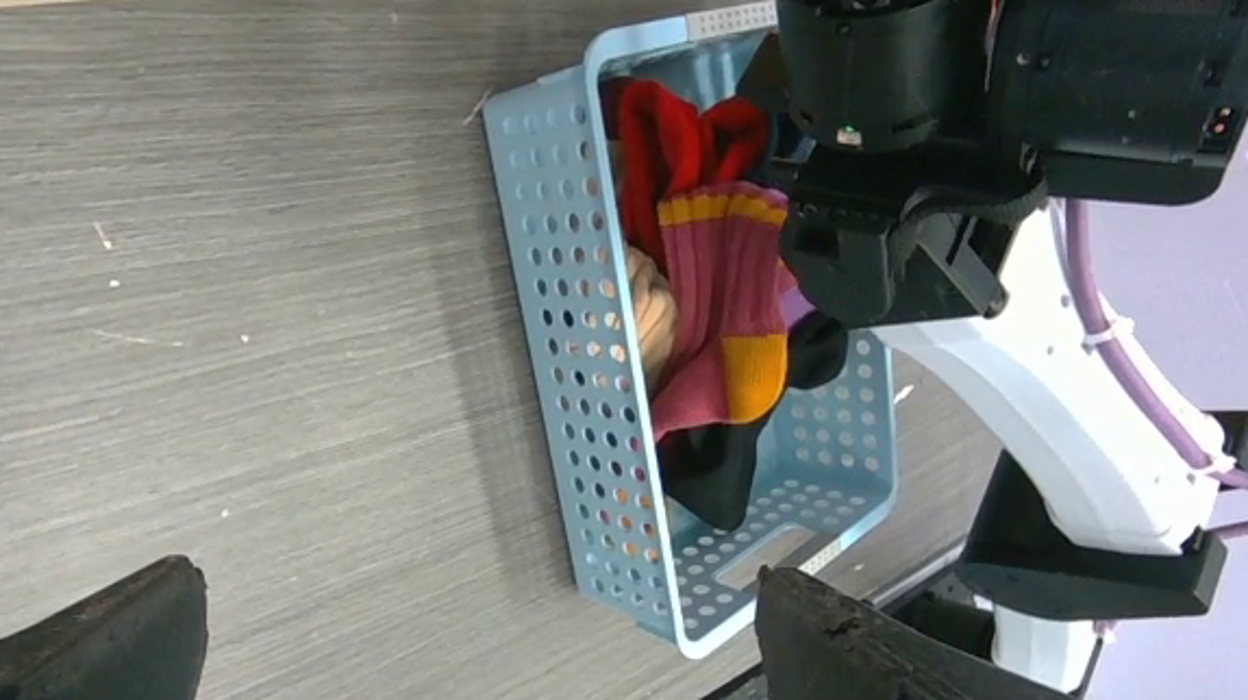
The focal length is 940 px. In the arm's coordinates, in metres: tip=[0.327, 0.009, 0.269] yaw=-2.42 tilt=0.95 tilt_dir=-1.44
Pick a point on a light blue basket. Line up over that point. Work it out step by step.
Light blue basket: at (668, 570)
Spot straight below the gripper: (63, 439)
Error right in the picture ≈ 0.248 m
Error up in the picture ≈ -0.071 m
Picture right, in the arm's axes = (cos(yaw), sin(yaw)) = (cos(-2.42), sin(-2.42)) = (-0.751, -0.661)
Picture up, in the arm's axes = (-sin(yaw), cos(yaw)) = (0.661, -0.751)
Move = error right × picture right + error up × picture up = 0.248 × (-0.751, -0.661) + (-0.071) × (0.661, -0.751) = (-0.233, -0.111) m
Target = tip + move = (0.327, 0.009) + (-0.233, -0.111) = (0.094, -0.102) m
Length of the move = √((-0.233)² + (-0.111)²) = 0.258 m
Lined up already (within 0.02 m)? 0.258 ≥ 0.02, so no
